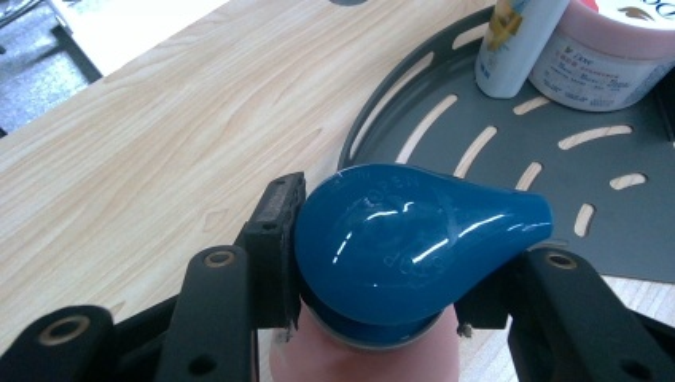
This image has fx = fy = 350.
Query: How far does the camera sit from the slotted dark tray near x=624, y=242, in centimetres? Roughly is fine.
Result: Approximately 21 cm.
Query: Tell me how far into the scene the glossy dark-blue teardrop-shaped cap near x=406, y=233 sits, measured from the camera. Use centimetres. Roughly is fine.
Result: Approximately 7 cm.
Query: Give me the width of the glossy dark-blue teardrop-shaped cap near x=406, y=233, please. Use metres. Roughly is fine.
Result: Approximately 0.05 m.
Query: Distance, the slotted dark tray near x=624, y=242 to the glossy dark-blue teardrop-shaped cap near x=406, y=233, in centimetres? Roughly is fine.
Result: Approximately 21 cm.
